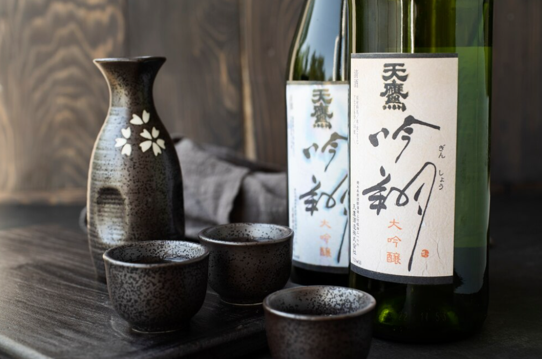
[request] What's the biggest dimension of the ceramic sake flask? I need it in inches.
[reply] 5.6
[request] What's the distance to the ceramic sake flask from the camera position? I need it in inches.
[reply] 25.2
[request] Estimate the distance from the camera to the gray cloth napkin. I need it in inches.
[reply] 33.9
[request] Between the bottle label at <404, 166> and the gray cloth napkin at <228, 188>, how far is it? I need it in inches.
[reply] 12.9
[request] If you measured the bottle label at <404, 166> with a tape, what would you get along its longest side? I need it in inches.
[reply] 4.9
[request] For this image, determine the depth of the sake cup rim at <315, 315>. I need it in inches.
[reply] 19.9
